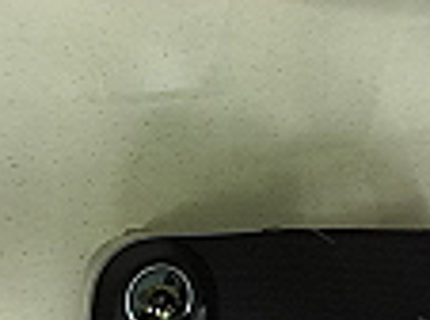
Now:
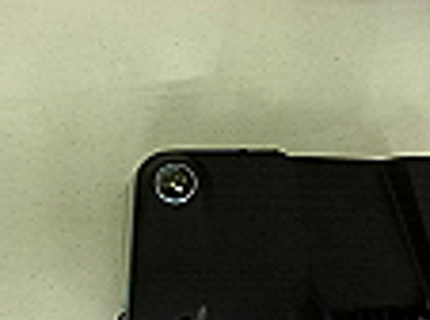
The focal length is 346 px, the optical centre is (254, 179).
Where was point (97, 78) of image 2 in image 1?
[57, 95]
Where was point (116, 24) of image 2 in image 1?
[87, 27]
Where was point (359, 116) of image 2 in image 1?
[384, 152]
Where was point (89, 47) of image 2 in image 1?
[49, 55]
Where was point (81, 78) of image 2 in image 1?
[37, 94]
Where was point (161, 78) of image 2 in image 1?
[144, 98]
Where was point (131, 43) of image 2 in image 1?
[106, 52]
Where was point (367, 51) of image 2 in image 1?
[391, 73]
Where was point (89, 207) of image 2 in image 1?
[36, 274]
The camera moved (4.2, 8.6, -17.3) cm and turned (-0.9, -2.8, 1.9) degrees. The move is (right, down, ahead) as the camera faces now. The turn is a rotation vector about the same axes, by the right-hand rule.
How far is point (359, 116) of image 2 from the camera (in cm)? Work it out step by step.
Match in image 1: (384, 152)
Lens distortion: small
Corrected for the turn = (384, 152) rotated by (0.9, 2.8, -1.9) degrees = (403, 141)
Shift in x = 403 - 359 = 44 px
Pixels from centre = 403 - 254 = 149 px
Depth = (focal length * move right - pixels from centre * move ahead) / shift = (346 * 4.2 - 149 * (-17.3)) / 44 = (1453.2 - (-2577.7)) / 44 = 4030.9 / 44 = 91.6 cm
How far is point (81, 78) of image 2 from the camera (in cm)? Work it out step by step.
Match in image 1: (37, 94)
Lens distortion: small
Corrected for the turn = (37, 94) rotated by (0.9, 2.8, -1.9) degrees = (56, 98)
Shift in x = 56 - 81 = -25 px
Pixels from centre = 56 - 254 = -198 px
Depth = (focal length * move right - pixels from centre * move ahead) / shift = (346 * 4.2 - (-198) * (-17.3)) / (-25) = (1453.2 - 3425.4) / (-25) = -1972.2 / (-25) = 78.9 cm
